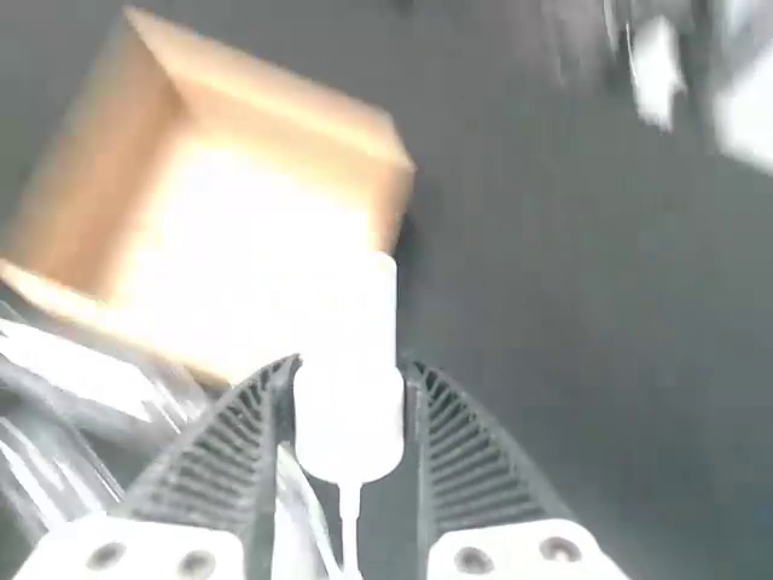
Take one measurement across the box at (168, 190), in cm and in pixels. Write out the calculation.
True size: about 18.4 cm
Endpoints: (54, 143), (329, 258)
Apparent size = sqrt((329 - 54)^2 + (258 - 143)^2) = 298 px
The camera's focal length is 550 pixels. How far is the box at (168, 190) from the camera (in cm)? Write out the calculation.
Depth = focal length * true size / apparent size = 550 * 18.4 / 298 = 34.0 cm
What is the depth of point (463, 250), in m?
0.343
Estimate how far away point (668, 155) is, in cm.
38.4
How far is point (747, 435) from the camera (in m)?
0.323
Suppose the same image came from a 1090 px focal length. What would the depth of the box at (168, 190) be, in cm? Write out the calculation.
Depth = focal length * true size / apparent size = 1090 * 18.4 / 298 = 67.3 cm
